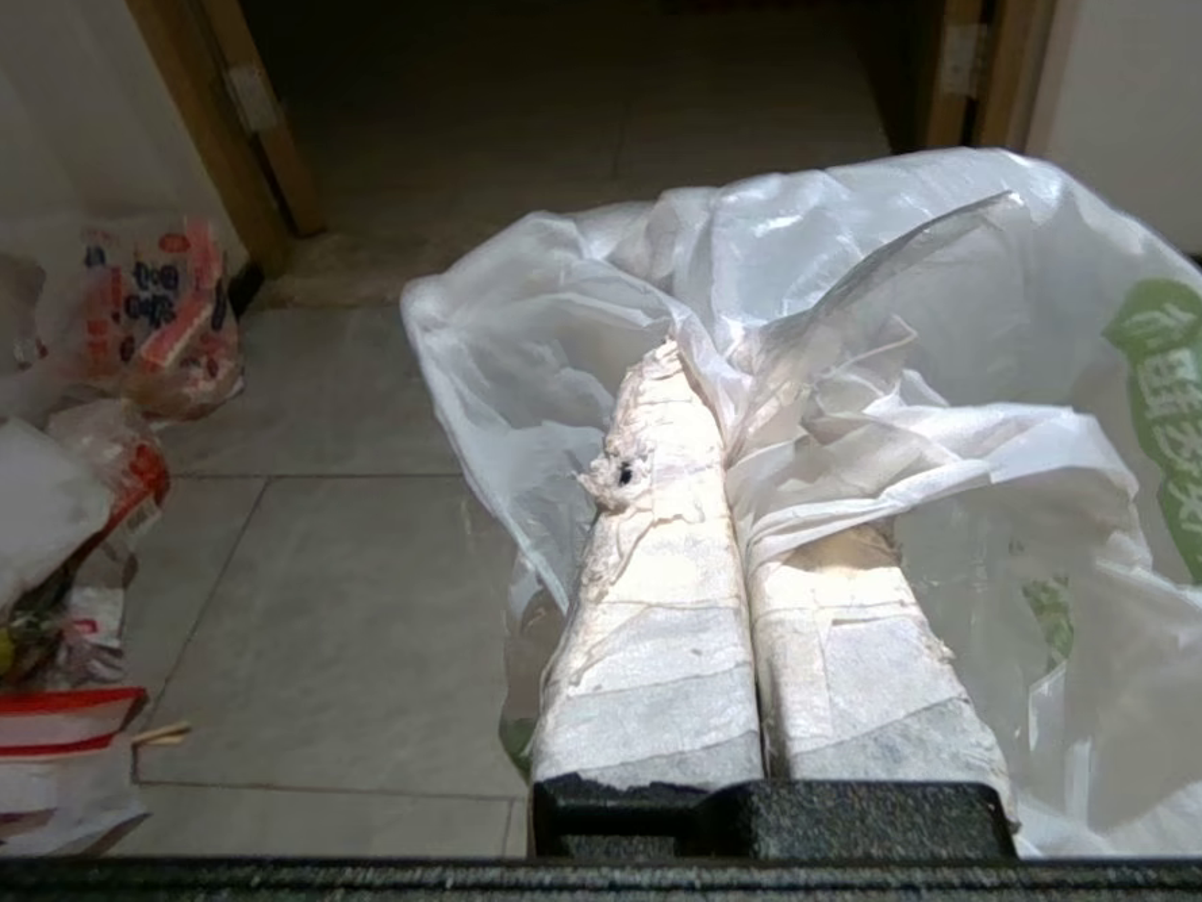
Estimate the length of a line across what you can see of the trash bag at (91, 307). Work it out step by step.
Actual size ≈ 23.2 cm
Edge pixels: (90, 222), (93, 396)
Size in the image = √((93 − 90)² + (396 − 222)²) = 174 px
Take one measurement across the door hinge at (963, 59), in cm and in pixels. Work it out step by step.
Actual size ≈ 9.4 cm
Edge pixels: (960, 95), (966, 25)
Size in the image = √((966 − 960)² + (95 − 25)²) = 70 px
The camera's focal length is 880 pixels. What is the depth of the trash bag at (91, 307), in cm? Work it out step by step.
Depth = focal length × actual size / size in the image = 880 × 23.2 / 174 = 117.3 cm
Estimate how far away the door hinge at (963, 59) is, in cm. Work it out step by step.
Depth = focal length × actual size / size in the image = 880 × 9.4 / 70 = 118.2 cm
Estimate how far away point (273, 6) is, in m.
2.504
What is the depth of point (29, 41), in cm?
112.8
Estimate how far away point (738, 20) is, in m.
2.154
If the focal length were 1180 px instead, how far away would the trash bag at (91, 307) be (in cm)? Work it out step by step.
Depth = focal length × actual size / size in the image = 1180 × 23.2 / 174 = 157.3 cm
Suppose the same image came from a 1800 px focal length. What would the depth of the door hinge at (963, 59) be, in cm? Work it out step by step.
Depth = focal length × actual size / size in the image = 1800 × 9.4 / 70 = 241.7 cm
